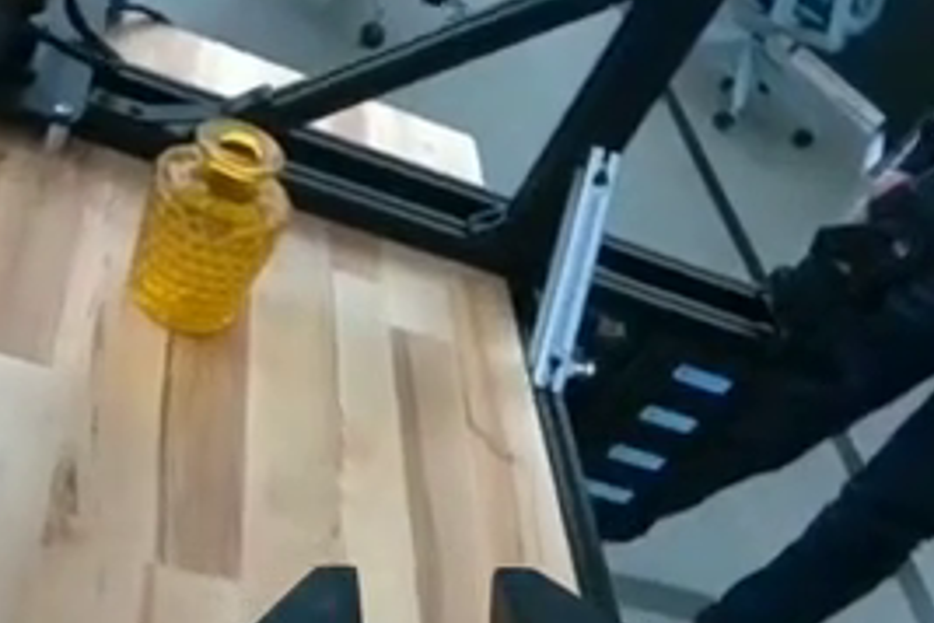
If you covered the half of the photo that does show the yellow vase, which half would stay visible, right or left?
Right
After flipping this image so top swaps with bottom, is the yellow vase on the right or left?
Left
